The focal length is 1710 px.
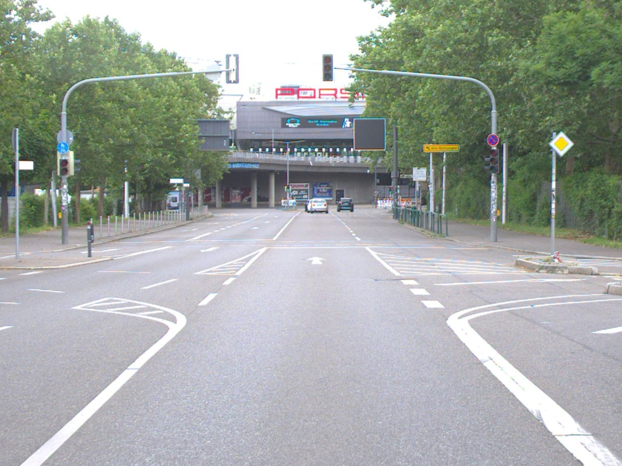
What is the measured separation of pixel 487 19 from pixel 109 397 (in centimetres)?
5438

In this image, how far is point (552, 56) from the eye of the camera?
60.8 m

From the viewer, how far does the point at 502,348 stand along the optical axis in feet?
56.5

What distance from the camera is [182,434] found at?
1114cm

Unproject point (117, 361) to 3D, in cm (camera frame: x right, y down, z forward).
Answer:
(-179, 118, 1585)

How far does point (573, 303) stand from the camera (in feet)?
81.4

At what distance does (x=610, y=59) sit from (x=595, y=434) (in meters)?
41.2

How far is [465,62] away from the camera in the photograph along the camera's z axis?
6687 centimetres

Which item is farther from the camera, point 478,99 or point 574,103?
point 478,99

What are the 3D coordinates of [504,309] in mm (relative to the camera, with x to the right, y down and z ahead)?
(2633, 1034, 23193)

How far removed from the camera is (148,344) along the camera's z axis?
57.5 feet

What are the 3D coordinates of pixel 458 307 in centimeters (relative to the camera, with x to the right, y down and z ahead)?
(202, 102, 2337)

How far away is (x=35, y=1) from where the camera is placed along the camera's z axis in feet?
208

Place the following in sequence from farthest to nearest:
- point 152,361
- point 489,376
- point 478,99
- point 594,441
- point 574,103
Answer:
1. point 478,99
2. point 574,103
3. point 152,361
4. point 489,376
5. point 594,441

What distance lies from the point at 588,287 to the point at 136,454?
19.6 metres

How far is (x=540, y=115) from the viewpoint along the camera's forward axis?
209 feet

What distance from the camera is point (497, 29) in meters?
65.1

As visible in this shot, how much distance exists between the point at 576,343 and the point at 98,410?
7.35 meters

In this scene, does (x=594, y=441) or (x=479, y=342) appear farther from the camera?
(x=479, y=342)

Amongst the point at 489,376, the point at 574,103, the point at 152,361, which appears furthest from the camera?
the point at 574,103

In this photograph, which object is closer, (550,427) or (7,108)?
(550,427)

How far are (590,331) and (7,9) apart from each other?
43.9 m

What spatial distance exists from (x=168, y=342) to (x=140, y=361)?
1747 mm
